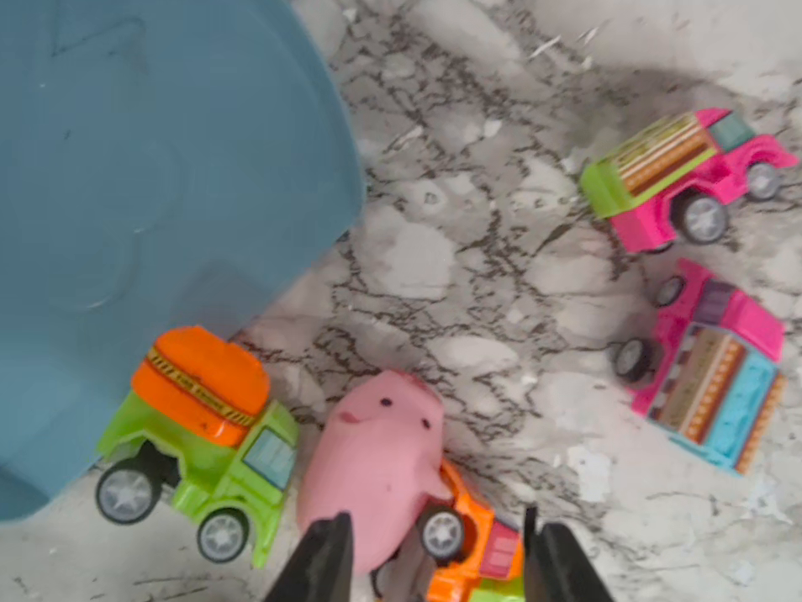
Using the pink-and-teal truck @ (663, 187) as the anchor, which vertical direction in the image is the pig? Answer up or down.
down

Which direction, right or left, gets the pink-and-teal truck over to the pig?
left

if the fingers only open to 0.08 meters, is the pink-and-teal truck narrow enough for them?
yes

